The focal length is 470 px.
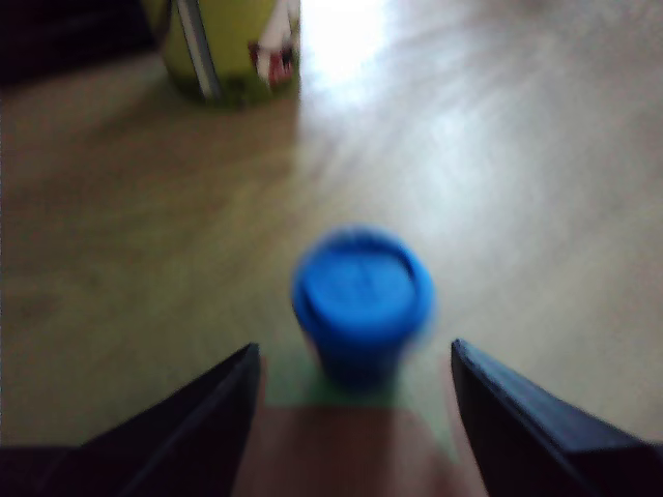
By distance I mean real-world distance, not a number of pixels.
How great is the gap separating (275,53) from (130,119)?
8.1cm

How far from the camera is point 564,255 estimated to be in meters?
0.171

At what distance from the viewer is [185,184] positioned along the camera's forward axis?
0.203 meters

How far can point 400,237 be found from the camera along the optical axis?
0.588ft

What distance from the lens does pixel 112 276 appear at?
171mm

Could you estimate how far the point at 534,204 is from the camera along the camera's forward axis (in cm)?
18.9

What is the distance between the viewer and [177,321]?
157 mm

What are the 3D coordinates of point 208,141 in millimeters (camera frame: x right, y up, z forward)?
(-57, 51, 223)

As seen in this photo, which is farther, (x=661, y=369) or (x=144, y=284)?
(x=144, y=284)

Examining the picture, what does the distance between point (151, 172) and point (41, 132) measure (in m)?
0.071

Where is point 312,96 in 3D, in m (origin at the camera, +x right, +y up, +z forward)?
(-0.009, 0.080, 0.247)

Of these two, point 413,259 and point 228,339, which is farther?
point 228,339

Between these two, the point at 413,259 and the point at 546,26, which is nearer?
the point at 413,259

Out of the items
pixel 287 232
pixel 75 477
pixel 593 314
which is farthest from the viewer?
pixel 287 232

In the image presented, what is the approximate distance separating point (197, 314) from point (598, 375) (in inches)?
4.97

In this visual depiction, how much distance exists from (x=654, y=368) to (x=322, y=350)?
0.103 meters

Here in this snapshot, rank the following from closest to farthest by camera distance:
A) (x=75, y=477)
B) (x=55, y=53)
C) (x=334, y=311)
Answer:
(x=75, y=477)
(x=334, y=311)
(x=55, y=53)

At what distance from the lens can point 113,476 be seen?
6.6 cm

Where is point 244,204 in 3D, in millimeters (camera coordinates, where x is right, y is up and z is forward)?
(-35, 18, 194)

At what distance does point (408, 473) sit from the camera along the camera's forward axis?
124 mm

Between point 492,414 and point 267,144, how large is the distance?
0.159 m

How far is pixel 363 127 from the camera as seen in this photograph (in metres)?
0.227

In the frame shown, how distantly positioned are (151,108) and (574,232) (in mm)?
206
